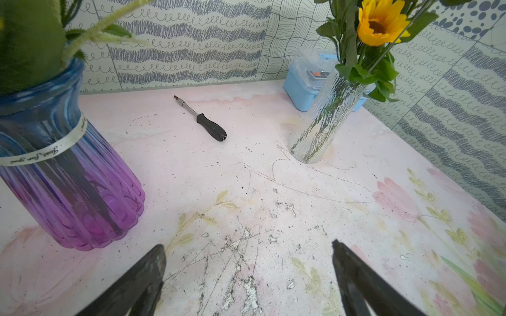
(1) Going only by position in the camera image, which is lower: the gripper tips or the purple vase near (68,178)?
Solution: The gripper tips.
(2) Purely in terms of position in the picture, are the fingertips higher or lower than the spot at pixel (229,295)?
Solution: Higher.
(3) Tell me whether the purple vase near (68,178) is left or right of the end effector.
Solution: Left.
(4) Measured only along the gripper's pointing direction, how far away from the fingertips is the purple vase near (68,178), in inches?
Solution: 2.8 in.
